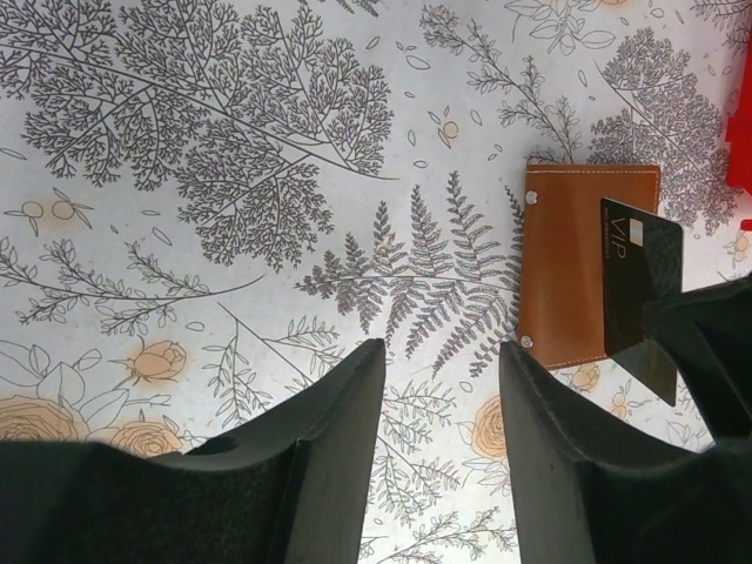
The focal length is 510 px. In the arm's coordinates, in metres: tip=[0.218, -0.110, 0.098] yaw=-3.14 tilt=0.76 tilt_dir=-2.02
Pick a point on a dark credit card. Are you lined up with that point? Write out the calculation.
Dark credit card: pixel (643, 237)
Spot straight below the gripper: (367, 288)
Offset right in the picture ≈ 0.102 m
Offset up in the picture ≈ 0.026 m
Picture right, in the arm's axes = (cos(yaw), sin(yaw)) = (cos(-3.14), sin(-3.14)) = (-1.000, -0.002)
Picture up, in the arm's axes = (-sin(yaw), cos(yaw)) = (0.002, -1.000)
Move = offset right × picture right + offset up × picture up = 0.102 × (-1.000, -0.002) + 0.026 × (0.002, -1.000) = (-0.102, -0.026) m
New position = tip + move = (0.218, -0.110) + (-0.102, -0.026) = (0.116, -0.136) m
Length of the move = √((-0.102)² + (-0.026)²) = 0.105 m
Lined up (within 0.02 m)? 0.105 ≥ 0.02, so no
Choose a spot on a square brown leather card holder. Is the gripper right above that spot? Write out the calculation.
Square brown leather card holder: pixel (559, 326)
Spot straight below the gripper: (367, 288)
Offset right in the picture ≈ 0.096 m
Offset up in the picture ≈ -0.024 m
Picture right, in the arm's axes = (cos(yaw), sin(yaw)) = (cos(-3.14), sin(-3.14)) = (-1.000, -0.002)
Picture up, in the arm's axes = (-sin(yaw), cos(yaw)) = (0.002, -1.000)
Move = offset right × picture right + offset up × picture up = 0.096 × (-1.000, -0.002) + (-0.024) × (0.002, -1.000) = (-0.096, 0.024) m
New position = tip + move = (0.218, -0.110) + (-0.096, 0.024) = (0.122, -0.086) m
Length of the move = √((-0.096)² + 0.024²) = 0.099 m
Lined up (within 0.02 m)? 0.099 ≥ 0.02, so no
